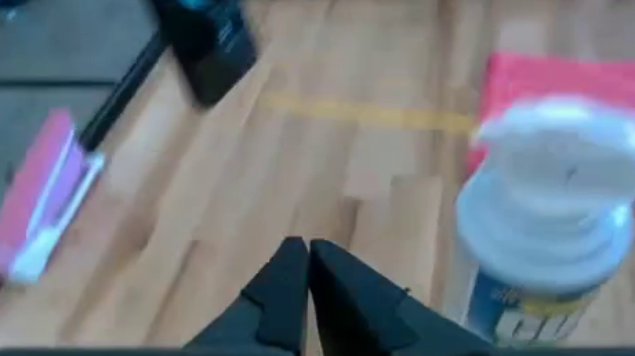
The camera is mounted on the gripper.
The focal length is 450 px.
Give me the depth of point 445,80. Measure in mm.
512
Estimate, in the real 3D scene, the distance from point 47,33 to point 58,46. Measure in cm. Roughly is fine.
24
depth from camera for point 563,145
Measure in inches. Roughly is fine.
7
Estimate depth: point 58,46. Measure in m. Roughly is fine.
2.44
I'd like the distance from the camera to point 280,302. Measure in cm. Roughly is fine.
7
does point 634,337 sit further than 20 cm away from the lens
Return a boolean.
true
